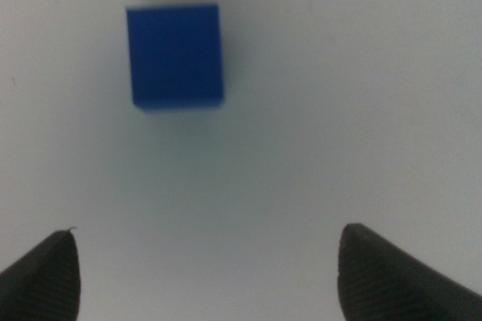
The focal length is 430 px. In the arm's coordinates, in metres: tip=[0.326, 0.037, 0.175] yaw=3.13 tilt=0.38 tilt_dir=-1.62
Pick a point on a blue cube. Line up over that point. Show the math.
Blue cube: pixel (175, 56)
Where the gripper would land: (200, 196)
Gap right in the image ≈ -0.010 m
Gap up in the image ≈ 0.081 m
Image right, in the arm's axes = (cos(yaw), sin(yaw)) = (cos(3.13), sin(3.13)) = (-1.000, 0.012)
Image up, in the arm's axes = (-sin(yaw), cos(yaw)) = (-0.012, -1.000)
Move = gap right × image right + gap up × image up = -0.010 × (-1.000, 0.012) + 0.081 × (-0.012, -1.000) = (0.009, -0.081) m
Goal = tip + move = (0.326, 0.037) + (0.009, -0.081) = (0.335, -0.044) m
Length of the move = √(0.009² + (-0.081)²) = 0.081 m
Lined up to begin with (within 0.02 m)? 0.081 ≥ 0.02, so no
